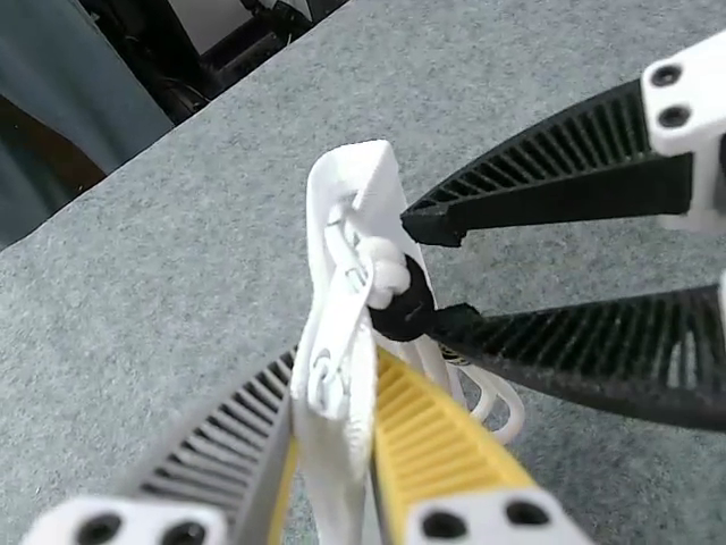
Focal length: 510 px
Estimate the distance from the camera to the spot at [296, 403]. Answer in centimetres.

About 10.8 centimeters.

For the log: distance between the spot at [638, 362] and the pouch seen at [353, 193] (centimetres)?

About 9.0 centimeters.

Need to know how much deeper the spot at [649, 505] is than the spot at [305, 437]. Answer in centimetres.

About 14.9 centimeters.

